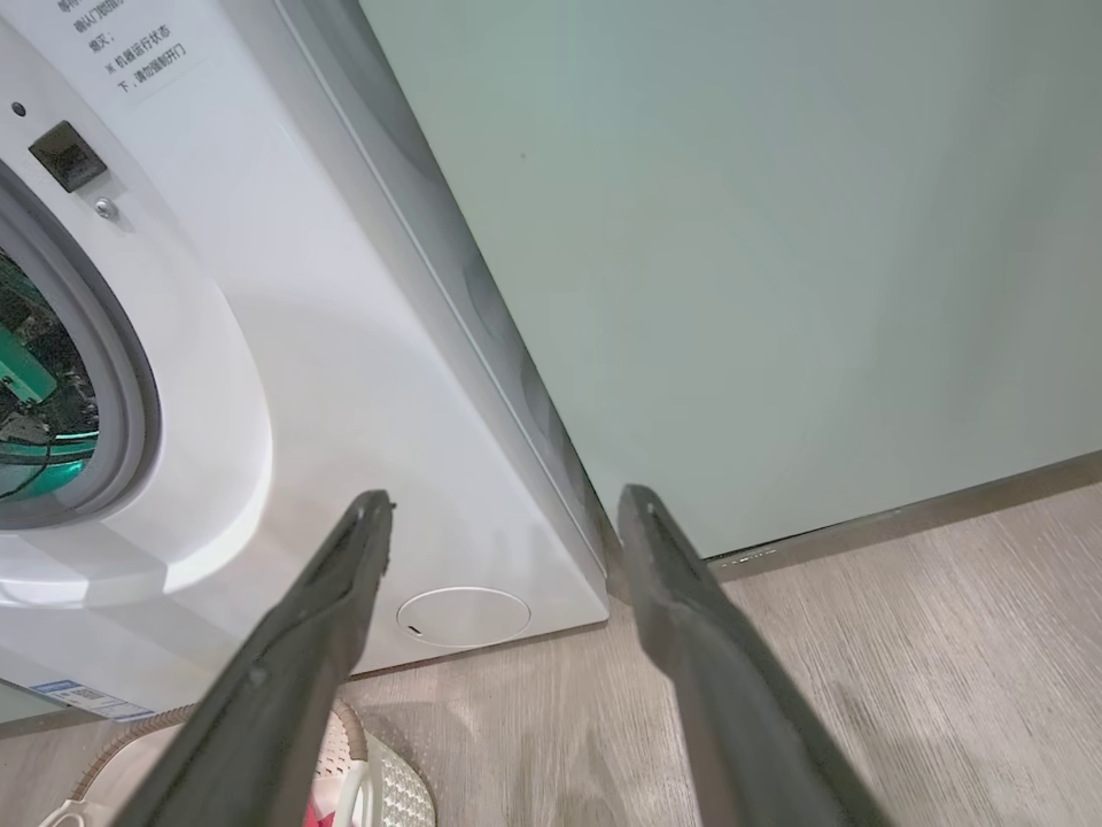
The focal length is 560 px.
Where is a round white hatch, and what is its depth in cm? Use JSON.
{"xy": [463, 616], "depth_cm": 47.1}
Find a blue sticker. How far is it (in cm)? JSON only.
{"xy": [77, 695], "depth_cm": 58.6}
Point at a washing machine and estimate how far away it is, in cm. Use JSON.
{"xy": [318, 346], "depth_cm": 27.2}
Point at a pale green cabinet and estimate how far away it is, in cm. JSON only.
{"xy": [798, 230], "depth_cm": 24.5}
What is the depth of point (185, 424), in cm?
33.6
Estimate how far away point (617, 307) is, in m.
0.269
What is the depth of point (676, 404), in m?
0.316
